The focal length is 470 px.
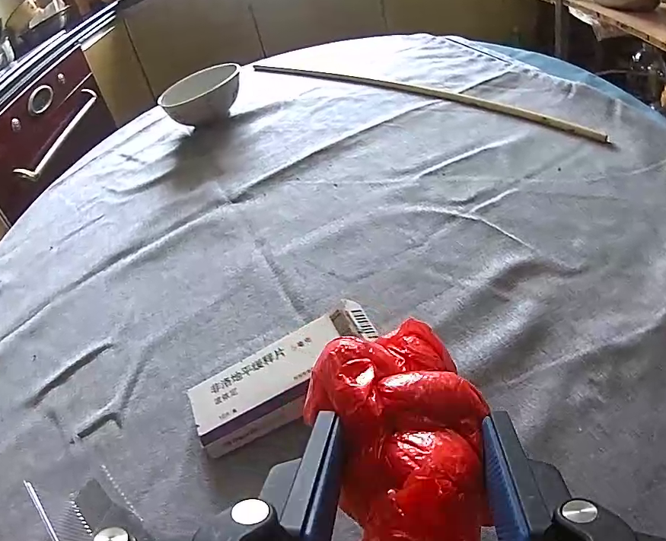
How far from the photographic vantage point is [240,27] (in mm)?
1410

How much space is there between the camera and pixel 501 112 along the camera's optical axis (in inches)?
17.78

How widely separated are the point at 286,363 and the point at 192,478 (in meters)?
0.092

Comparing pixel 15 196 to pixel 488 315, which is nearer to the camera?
pixel 488 315

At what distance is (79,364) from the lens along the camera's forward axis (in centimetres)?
34.8

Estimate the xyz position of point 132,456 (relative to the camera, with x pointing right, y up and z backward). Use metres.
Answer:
(-0.137, -0.119, -0.274)

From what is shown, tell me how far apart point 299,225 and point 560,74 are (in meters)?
0.382

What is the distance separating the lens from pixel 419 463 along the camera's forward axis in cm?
10.1

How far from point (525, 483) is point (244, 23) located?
5.327 ft

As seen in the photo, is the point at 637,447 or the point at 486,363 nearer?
the point at 637,447

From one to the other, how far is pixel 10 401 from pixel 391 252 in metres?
0.365

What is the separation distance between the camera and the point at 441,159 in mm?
410

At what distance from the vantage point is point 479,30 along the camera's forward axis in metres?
1.442

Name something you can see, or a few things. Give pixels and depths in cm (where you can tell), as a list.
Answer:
- long thin stick (447, 96): 49.3 cm
- round table (485, 254): 31.6 cm
- small white box (264, 387): 26.7 cm
- crumpled red plastic bag (412, 467): 10.1 cm
- white bowl (201, 93)

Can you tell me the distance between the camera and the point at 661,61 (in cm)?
81.5

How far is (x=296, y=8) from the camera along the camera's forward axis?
1.387 m

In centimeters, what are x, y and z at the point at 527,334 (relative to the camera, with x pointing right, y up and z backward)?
(11.7, -3.8, -26.3)

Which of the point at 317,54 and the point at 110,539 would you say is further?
the point at 317,54
